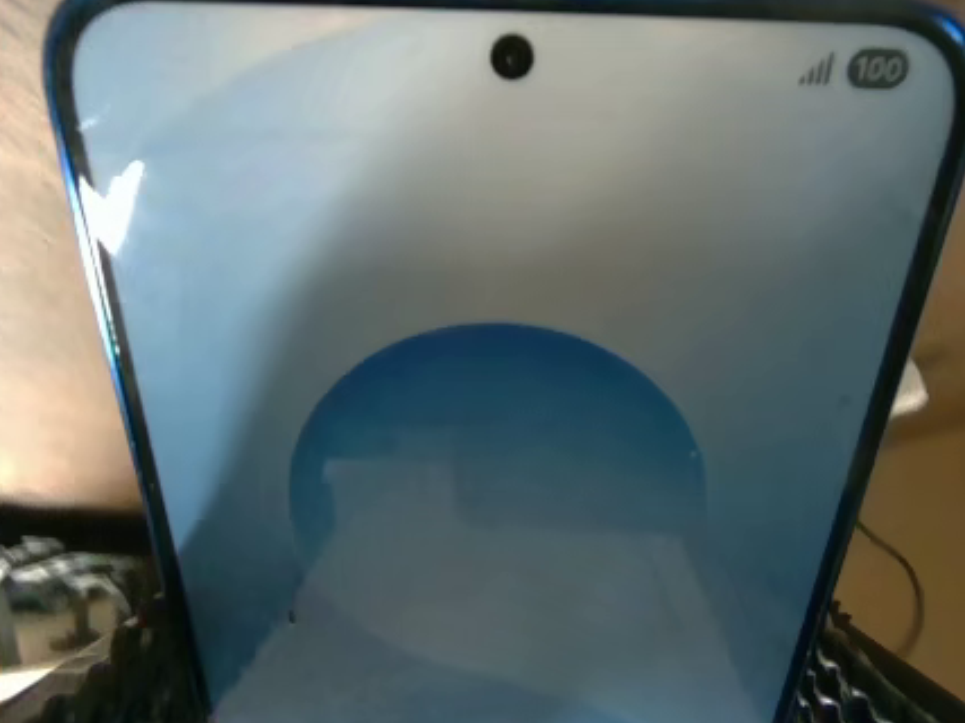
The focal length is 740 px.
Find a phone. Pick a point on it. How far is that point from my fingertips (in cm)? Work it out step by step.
Where the fingertips would meet: pixel (502, 645), depth ≈ 9.5 cm
Phone: pixel (511, 229), depth ≈ 6.6 cm
Forward = object depth - fingertip depth = 6.6 - 9.5 = -2.9 cm
Right of the fingertips ≈ 0.1 cm
Down from the fingertips ≈ -4.8 cm
Total distance = √(forward² + right² + down²) = √((-2.9)² + 0.1² + (-4.8)²) = 5.6 cm
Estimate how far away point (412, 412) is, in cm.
7.4
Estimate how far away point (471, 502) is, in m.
0.08
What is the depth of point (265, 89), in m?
0.06
